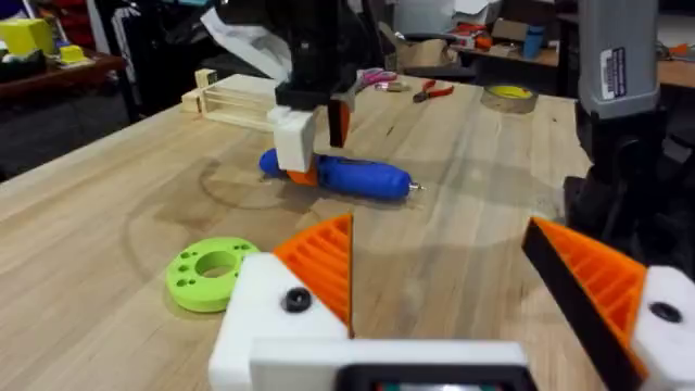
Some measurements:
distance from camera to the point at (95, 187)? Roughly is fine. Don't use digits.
five hundred twenty-two millimetres
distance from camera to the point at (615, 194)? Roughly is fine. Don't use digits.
four hundred three millimetres
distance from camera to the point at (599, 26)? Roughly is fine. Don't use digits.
three hundred thirty-nine millimetres
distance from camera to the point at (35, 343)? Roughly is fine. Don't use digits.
three hundred twenty-three millimetres
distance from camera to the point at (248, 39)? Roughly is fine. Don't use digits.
four hundred twenty-nine millimetres
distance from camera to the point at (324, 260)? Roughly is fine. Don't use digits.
one hundred sixty-five millimetres
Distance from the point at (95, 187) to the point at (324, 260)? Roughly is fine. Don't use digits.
four hundred eighty-two millimetres
